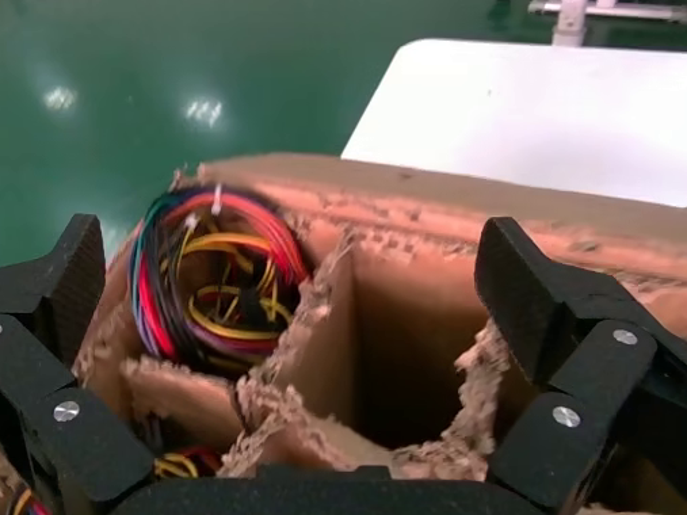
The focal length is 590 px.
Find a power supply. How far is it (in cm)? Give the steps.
Position in the image: (213, 279)
Endpoints: (175, 363), (250, 191)
Size in the image = √((250 - 175)² + (363 - 191)²) = 188 px
Real size ≈ 9.4 cm
Depth = focal length · real size / size in the image = 590 · 9.4 / 188 = 29.5 cm
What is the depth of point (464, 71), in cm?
82.9
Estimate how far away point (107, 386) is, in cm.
27.5
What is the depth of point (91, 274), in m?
0.145
